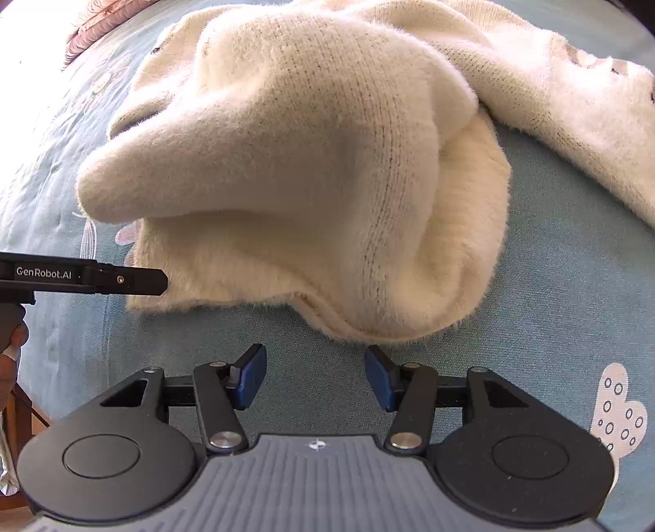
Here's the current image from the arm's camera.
**Question:** Please give distance of the point at (x=373, y=353) from the point at (x=142, y=280). Answer in cm.
**Answer:** 15.7 centimeters or so.

**Question:** Quick one: the point at (x=538, y=392) or the point at (x=173, y=458), which is farther out from the camera?
**Answer:** The point at (x=538, y=392) is farther.

**Question:** Could you estimate how far the point at (x=399, y=326) is from the camera (cm)?
**Answer:** I'd estimate 15.8 centimeters.

**Question:** I'd like the distance from the camera to the point at (x=142, y=280). Answer in cm.
**Answer:** It's 18.6 centimeters away.

**Question:** depth from camera for the point at (x=286, y=278)
Answer in cm.
**Answer:** Maybe 18.6 centimeters.

**Question:** distance the point at (x=538, y=392) and the point at (x=399, y=326)
Answer in cm.
**Answer:** About 10.8 centimeters apart.

